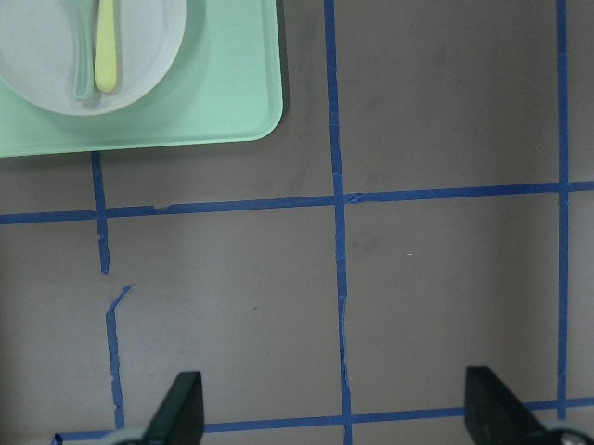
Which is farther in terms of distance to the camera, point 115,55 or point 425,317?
point 425,317

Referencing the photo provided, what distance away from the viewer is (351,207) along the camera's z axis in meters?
0.448

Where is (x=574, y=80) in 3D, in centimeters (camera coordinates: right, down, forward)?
(28.4, -14.8, 44.1)

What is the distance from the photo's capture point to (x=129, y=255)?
44.6 centimetres

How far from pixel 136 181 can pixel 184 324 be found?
15.7 cm

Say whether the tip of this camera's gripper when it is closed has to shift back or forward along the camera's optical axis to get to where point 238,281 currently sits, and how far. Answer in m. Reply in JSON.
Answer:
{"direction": "forward", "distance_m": 0.292}

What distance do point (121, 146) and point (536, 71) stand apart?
42.7cm

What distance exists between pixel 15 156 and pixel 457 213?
0.455 meters

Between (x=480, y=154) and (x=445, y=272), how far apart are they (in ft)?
0.421

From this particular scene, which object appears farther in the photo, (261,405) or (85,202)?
(261,405)

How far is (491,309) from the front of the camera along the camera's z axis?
0.464 m

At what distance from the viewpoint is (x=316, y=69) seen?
0.432 m

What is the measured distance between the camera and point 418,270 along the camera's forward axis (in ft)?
1.499

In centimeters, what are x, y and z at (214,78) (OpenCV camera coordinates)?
(-8.3, -14.5, 42.9)

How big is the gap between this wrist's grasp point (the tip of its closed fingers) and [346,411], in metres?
0.346

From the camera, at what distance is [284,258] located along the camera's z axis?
0.451m

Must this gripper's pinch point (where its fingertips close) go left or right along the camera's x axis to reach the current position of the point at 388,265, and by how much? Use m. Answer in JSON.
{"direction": "right", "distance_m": 0.083}

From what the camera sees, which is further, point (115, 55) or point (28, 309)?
point (28, 309)

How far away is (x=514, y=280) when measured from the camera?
1.514 ft

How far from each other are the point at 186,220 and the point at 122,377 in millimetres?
184

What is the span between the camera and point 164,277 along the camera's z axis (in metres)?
0.449

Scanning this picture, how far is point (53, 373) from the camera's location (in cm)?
45.6

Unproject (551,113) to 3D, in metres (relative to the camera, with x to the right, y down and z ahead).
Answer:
(0.262, -0.114, 0.444)

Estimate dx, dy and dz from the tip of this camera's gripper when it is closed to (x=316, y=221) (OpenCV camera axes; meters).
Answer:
(0.007, -0.061, 0.288)

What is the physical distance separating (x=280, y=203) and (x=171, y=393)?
1.067 ft
